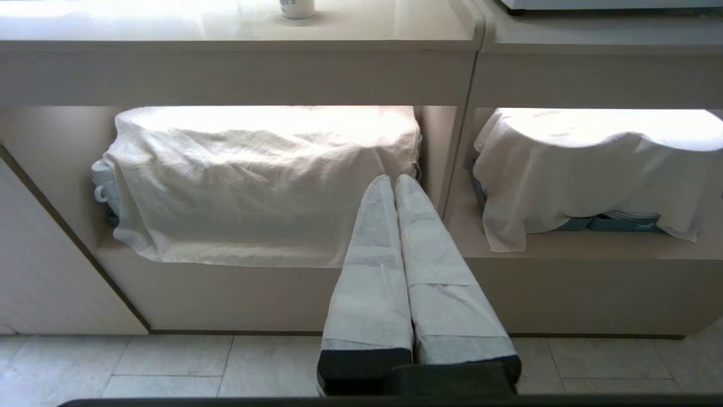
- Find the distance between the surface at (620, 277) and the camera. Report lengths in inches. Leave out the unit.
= 36.9
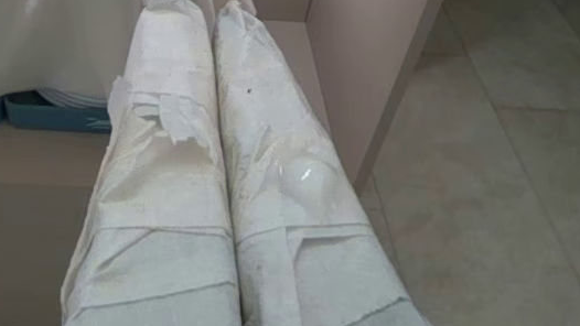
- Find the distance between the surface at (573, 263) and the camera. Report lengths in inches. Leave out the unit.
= 58.4
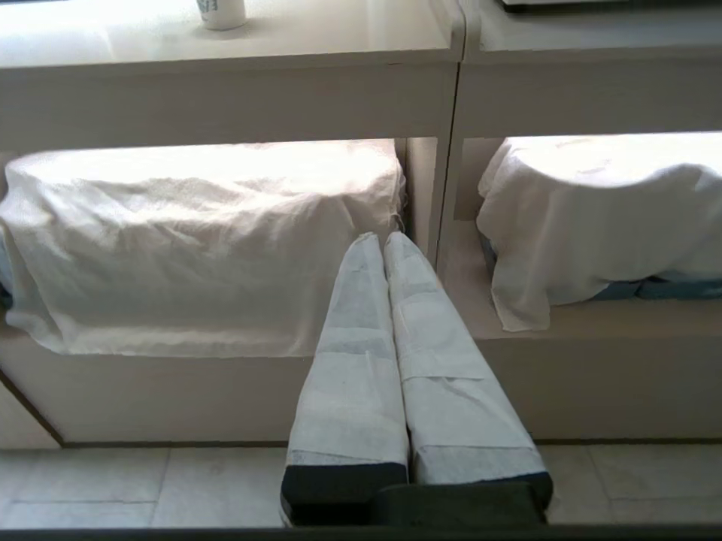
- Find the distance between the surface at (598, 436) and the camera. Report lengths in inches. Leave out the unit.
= 44.5
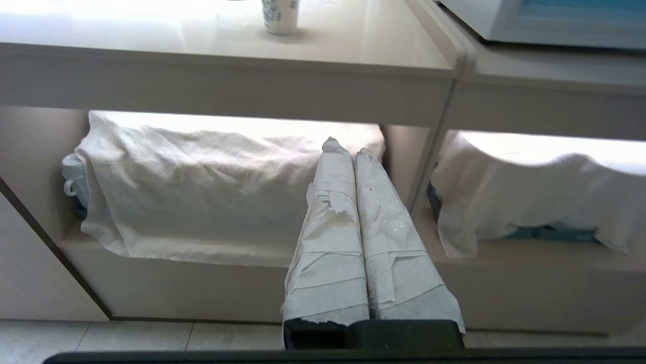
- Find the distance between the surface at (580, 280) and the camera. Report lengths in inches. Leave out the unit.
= 35.0
